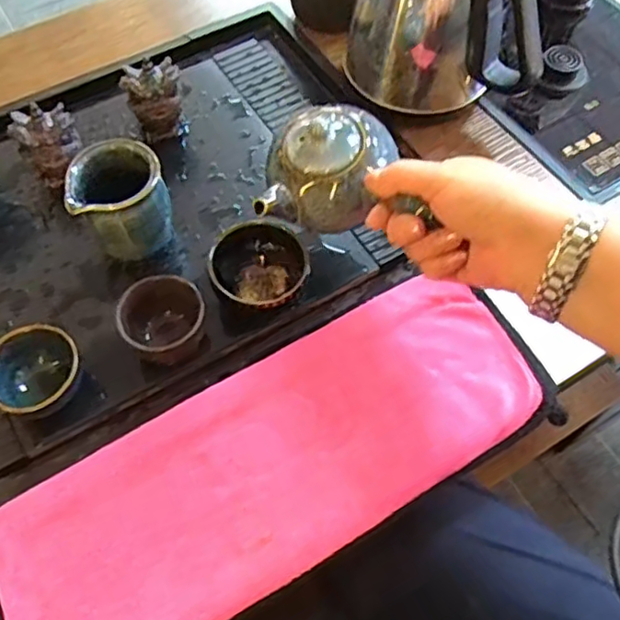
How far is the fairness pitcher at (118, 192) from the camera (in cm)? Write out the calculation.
Opposite edges: (122, 137), (122, 261)
True size ≈ 9.6 cm
Apparent size = 261 − 137 = 124 px
Focal length ≈ 640 px
Distance = focal length × true size ÷ apparent size = 640 × 9.6 ÷ 124 = 49.5 cm
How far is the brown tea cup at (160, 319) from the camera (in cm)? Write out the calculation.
Opposite edges: (114, 317), (205, 317)
True size ≈ 6.5 cm
Apparent size = 205 − 114 = 91 px
Distance = focal length × true size ÷ apparent size = 640 × 6.5 ÷ 91 = 45.7 cm
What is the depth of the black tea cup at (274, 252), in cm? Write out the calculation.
Opposite edges: (206, 263), (310, 263)
True size ≈ 7.8 cm
Apparent size = 310 − 206 = 104 px
Distance = focal length × true size ÷ apparent size = 640 × 7.8 ÷ 104 = 48.0 cm
